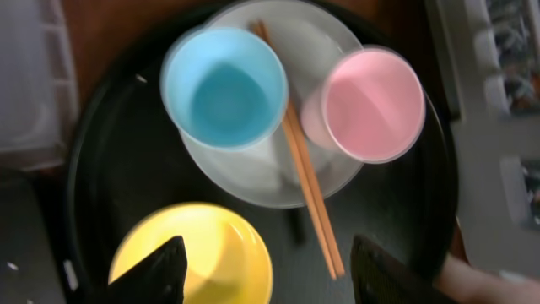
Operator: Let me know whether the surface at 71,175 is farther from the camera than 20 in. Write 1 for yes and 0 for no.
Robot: 0
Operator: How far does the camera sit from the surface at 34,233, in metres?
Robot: It's 0.233 m away.
